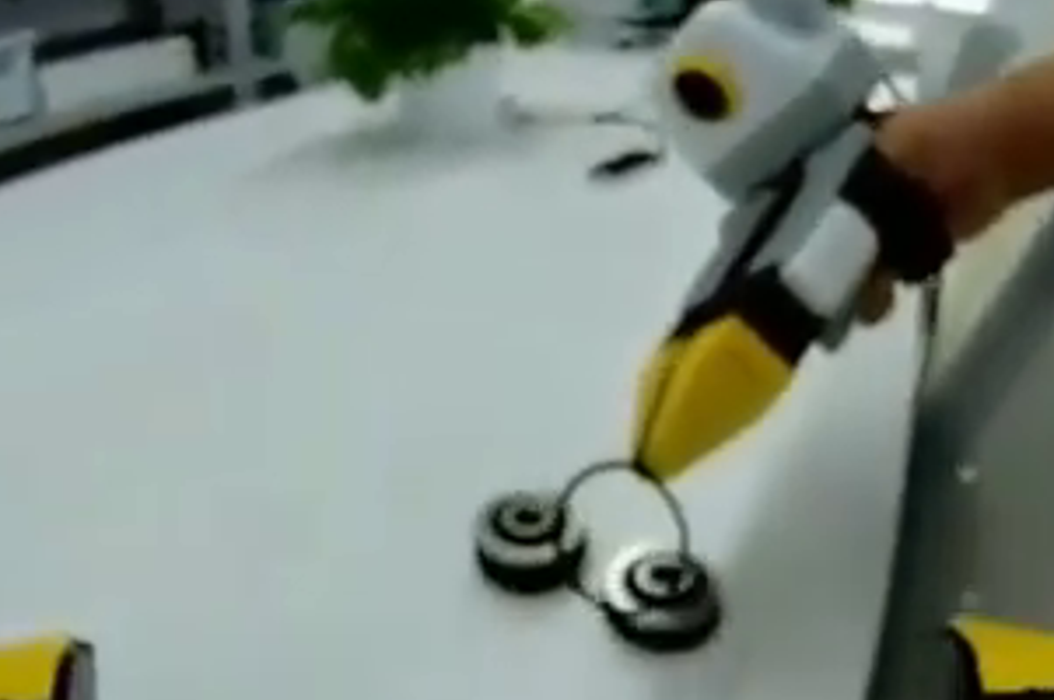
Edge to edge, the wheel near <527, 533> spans 1.5 inches.
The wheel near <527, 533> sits 10.6 inches from the camera.
